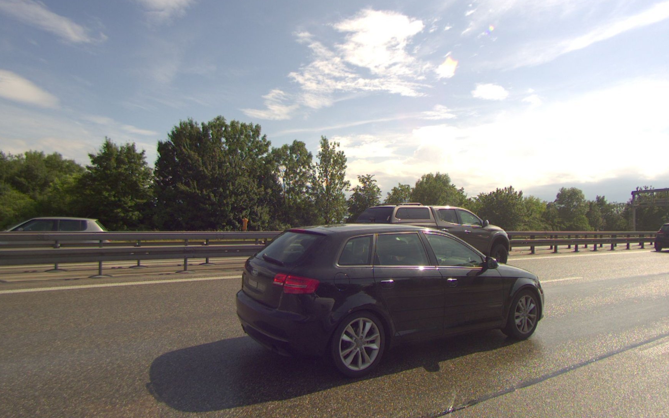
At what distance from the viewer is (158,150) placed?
38.4 meters

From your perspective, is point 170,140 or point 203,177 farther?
point 170,140

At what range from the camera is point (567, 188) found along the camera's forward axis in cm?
7358

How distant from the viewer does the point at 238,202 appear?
34.7 metres

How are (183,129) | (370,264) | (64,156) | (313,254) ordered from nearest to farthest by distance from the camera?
(313,254) → (370,264) → (183,129) → (64,156)

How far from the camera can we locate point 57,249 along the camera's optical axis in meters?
8.31

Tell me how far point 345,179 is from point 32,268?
115ft

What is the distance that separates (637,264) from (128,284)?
50.5ft

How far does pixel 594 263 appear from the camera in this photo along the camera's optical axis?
526 inches

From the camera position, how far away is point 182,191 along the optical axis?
32.5 m

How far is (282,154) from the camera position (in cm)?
4561

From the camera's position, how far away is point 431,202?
50.2 metres

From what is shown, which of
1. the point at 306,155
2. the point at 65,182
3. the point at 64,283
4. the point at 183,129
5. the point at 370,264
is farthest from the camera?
the point at 306,155

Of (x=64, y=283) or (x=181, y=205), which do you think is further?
(x=181, y=205)

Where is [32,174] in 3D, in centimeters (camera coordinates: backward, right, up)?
(-4602, -3728, 415)

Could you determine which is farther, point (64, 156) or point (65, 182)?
point (64, 156)

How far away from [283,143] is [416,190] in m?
19.6

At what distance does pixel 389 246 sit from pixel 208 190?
30571mm

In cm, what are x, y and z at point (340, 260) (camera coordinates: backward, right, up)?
(-357, 6, -46)

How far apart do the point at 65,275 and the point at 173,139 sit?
103 feet

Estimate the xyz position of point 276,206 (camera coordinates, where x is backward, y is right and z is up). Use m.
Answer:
(-40.57, -6.23, 0.23)

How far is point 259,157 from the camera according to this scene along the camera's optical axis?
4009 centimetres

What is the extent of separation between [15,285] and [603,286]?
40.5 ft
